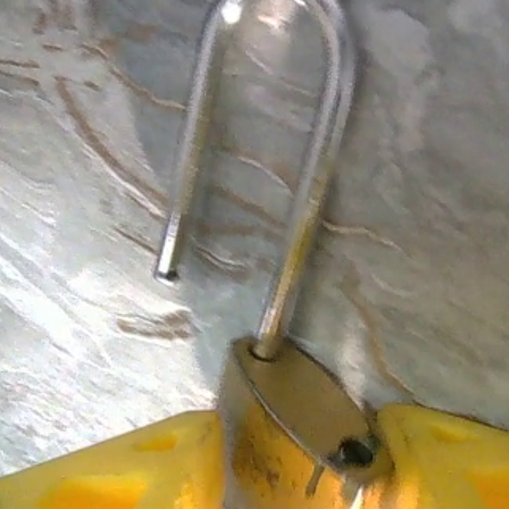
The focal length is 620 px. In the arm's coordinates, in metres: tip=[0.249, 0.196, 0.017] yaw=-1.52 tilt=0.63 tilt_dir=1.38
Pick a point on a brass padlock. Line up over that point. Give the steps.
Brass padlock: pixel (286, 455)
Where the gripper would land: (311, 436)
Offset right in the picture ≈ 0.003 m
Offset up in the picture ≈ 0.005 m (as if seen from straight overhead; perspective puts the point's pixel below the landing spot)
Picture right, in the arm's axes = (cos(yaw), sin(yaw)) = (cos(-1.52), sin(-1.52)) = (0.051, -0.999)
Picture up, in the arm's axes = (-sin(yaw), cos(yaw)) = (0.999, 0.051)
Move = offset right * picture right + offset up * picture up = 0.003 * (0.051, -0.999) + 0.005 * (0.999, 0.051) = (0.005, -0.003) m
Target = tip + move = (0.249, 0.196) + (0.005, -0.003) = (0.254, 0.193) m
Length of the move = sqrt(0.005^2 + (-0.003)^2) = 0.006 m
Lined up before the move (within 0.02 m)? 0.006 < 0.02, so yes
